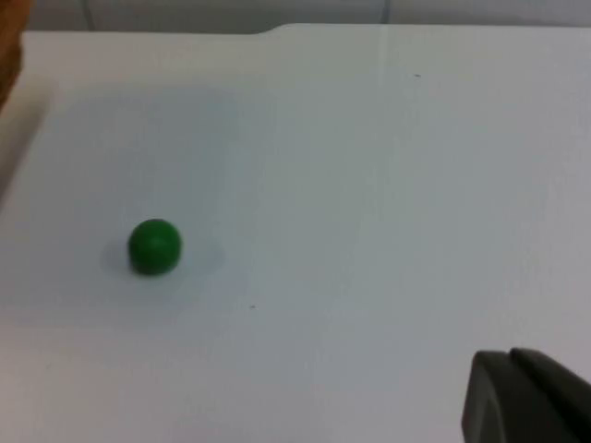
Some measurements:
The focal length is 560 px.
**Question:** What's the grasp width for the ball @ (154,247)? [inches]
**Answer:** 1.7

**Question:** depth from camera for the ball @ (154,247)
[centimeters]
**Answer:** 44.9

